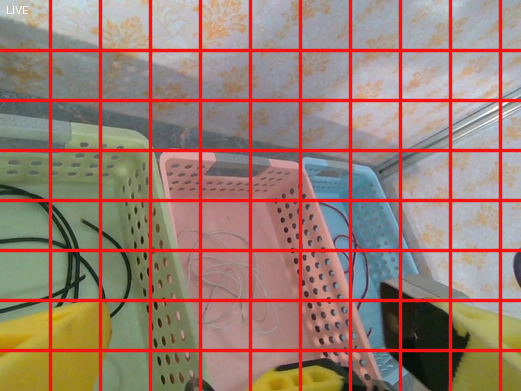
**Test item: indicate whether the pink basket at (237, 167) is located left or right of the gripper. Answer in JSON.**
{"answer": "left"}

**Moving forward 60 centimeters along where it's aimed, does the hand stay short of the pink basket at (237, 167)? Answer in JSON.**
{"answer": false}

